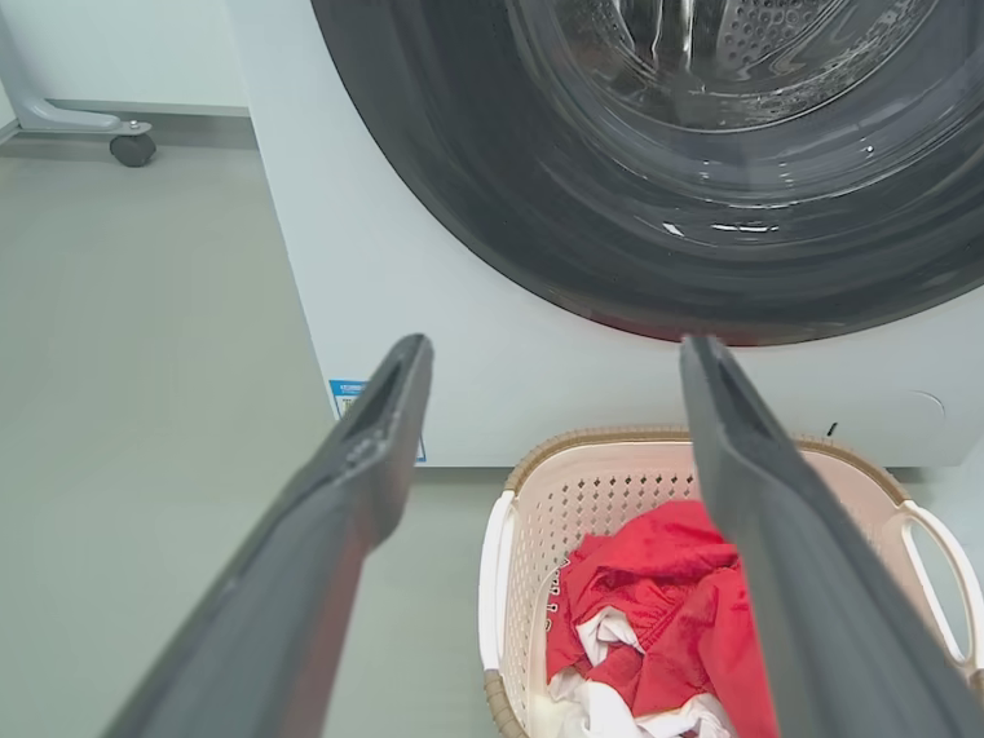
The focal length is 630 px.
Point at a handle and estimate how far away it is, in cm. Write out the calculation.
Location: (502, 521)
Edge pixels: (485, 670), (502, 493)
Size in pixels = √((502 - 485)² + (670 - 493)²) = 178 px
Physical size ≈ 11.0 cm
Distance from the camera = focal length · physical size / size in pixels = 630 · 11.0 / 178 = 38.9 cm
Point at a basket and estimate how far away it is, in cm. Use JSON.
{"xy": [599, 476], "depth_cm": 48.5}
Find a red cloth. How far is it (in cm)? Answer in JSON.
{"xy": [657, 569], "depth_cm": 44.7}
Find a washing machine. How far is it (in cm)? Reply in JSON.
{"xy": [749, 91], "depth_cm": 39.4}
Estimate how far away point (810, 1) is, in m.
0.368
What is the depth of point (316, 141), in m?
0.374
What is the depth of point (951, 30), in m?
0.366
